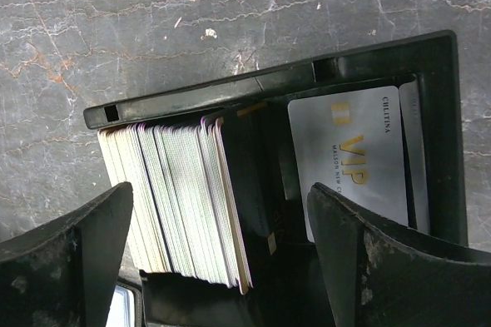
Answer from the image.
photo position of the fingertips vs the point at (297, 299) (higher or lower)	higher
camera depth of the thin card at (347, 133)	172 mm
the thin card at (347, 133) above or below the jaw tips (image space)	above
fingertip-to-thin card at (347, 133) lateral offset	68 mm right
